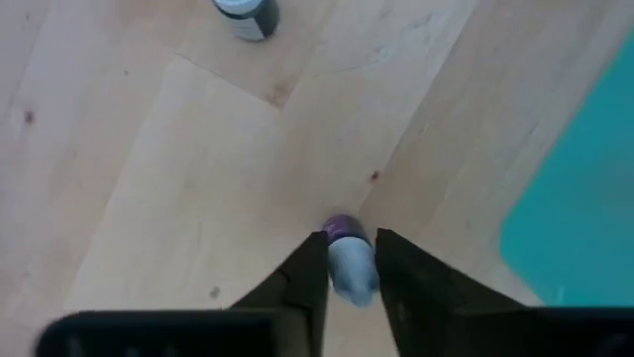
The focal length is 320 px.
Query: The surface at x=438, y=150 is how far from the camera (millimeters)? Roughly is fine. Just the number.
Result: 135
Query: What distance separates the surface at x=416, y=194 from the surface at x=490, y=111 (millimeters)? Roughly is fine. Just the number.
Result: 46
Query: So how far is the surface at x=169, y=47 from the surface at x=438, y=150 (millimeters)? Roughly is fine. Just the number.
Result: 116
Query: Roughly how far is the surface at x=488, y=79 from the surface at x=186, y=128 in the actual scene (millimeters)? Roughly is fine. Just the number.
Result: 125
Query: Camera-to-surface at x=490, y=111 range (millimeters)? Roughly is fine. Just the number.
Result: 133
Query: Quick one: depth of the surface at x=488, y=79 (millimeters)? Roughly is fine. Just the number.
Result: 130
